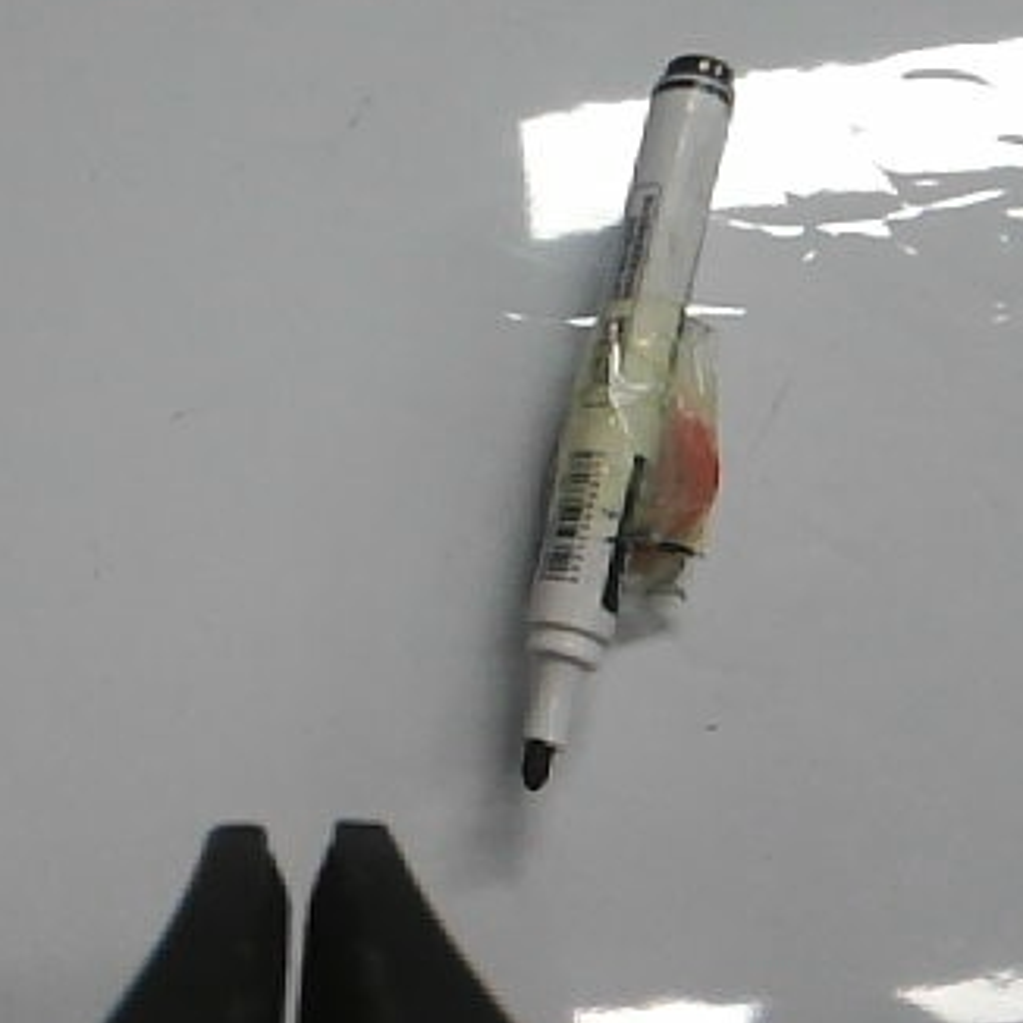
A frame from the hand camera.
### How wide should I open the fingers to get around the marker at pixel (x=613, y=431) in millimetres? Return JSON.
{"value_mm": 16}

### Range to the marker at pixel (x=613, y=431) in millimetres? Return JSON.
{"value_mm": 264}

### What's the biggest dimension of the marker at pixel (x=613, y=431) in millimetres? Return JSON.
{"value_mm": 139}

